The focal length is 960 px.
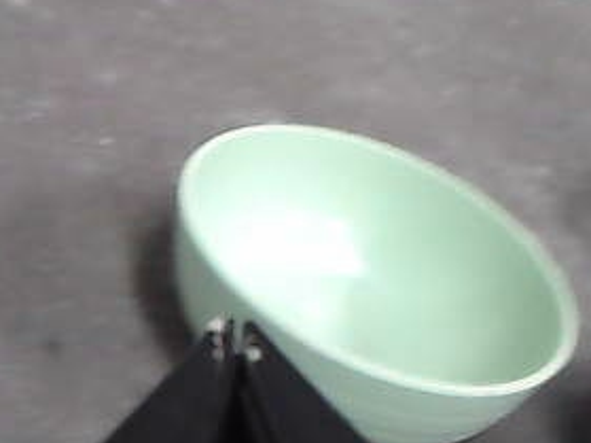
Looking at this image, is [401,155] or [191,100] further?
[191,100]

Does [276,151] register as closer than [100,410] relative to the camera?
No

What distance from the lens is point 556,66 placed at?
729 mm

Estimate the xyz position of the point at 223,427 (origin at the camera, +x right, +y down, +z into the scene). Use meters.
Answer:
(-0.008, 0.023, 0.108)

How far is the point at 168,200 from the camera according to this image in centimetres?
40.1

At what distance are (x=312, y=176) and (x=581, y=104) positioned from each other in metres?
0.362

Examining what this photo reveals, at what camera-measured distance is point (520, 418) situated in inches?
14.62

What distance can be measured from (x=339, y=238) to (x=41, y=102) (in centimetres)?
15.1

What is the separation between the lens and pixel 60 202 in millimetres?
372

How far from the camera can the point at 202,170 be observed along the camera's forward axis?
325mm

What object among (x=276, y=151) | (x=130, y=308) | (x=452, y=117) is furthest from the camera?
(x=452, y=117)

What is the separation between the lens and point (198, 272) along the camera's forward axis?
29.0cm

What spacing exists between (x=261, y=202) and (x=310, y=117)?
0.158 meters

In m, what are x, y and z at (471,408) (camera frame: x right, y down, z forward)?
(0.049, 0.052, 0.279)

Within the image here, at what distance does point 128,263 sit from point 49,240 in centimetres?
3.0

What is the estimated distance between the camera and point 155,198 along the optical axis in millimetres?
399

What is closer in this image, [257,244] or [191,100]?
[257,244]

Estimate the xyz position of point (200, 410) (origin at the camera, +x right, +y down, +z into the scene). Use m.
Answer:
(-0.010, 0.020, 0.104)

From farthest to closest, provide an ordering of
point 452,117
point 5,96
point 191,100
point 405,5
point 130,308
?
point 405,5 > point 452,117 > point 191,100 > point 5,96 > point 130,308

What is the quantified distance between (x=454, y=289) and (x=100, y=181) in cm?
14.8

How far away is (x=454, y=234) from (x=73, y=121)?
17.4 centimetres

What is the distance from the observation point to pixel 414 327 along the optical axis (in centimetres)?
36.7

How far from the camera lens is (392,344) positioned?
14.24 inches
